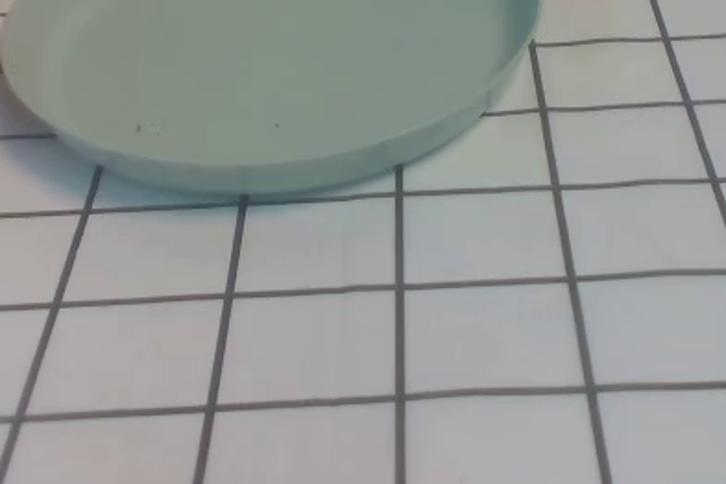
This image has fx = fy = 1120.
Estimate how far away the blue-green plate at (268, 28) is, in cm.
39.6
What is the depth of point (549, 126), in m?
0.385
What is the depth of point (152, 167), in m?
0.352
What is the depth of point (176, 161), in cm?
34.7
